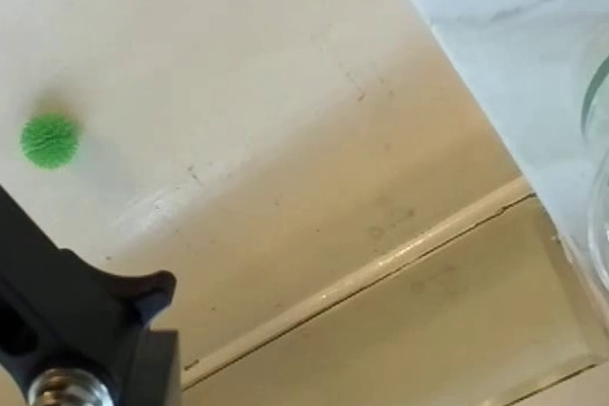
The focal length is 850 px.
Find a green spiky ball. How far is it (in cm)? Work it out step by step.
Pixel: (50, 142)
Edge pixels: (20, 141), (79, 141)
Span in the image = 79 − 20 = 59 px
Actual span ≈ 4.3 cm
Distance = focal length × actual span / span in the image = 850 × 4.3 / 59 = 61.9 cm
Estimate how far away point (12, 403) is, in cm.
73.9
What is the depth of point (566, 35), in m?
0.324
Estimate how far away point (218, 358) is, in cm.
68.6
